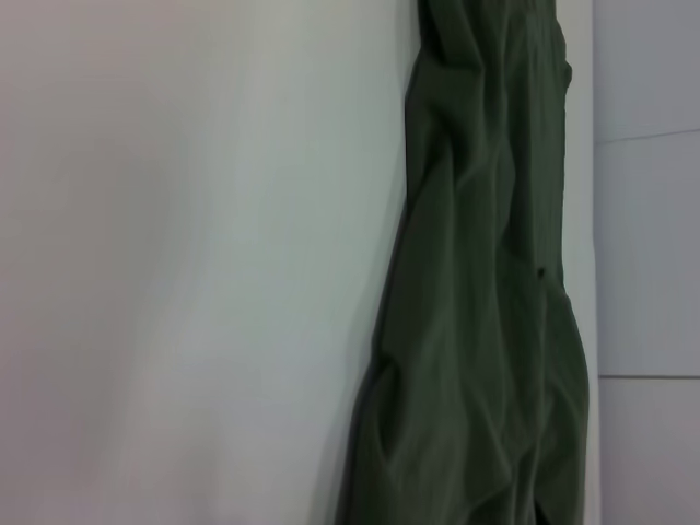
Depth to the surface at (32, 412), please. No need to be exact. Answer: about 117 millimeters
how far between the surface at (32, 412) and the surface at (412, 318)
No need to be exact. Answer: about 163 millimeters
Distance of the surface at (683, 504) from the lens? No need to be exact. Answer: about 871 millimeters
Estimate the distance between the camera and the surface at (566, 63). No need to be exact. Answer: about 777 millimeters
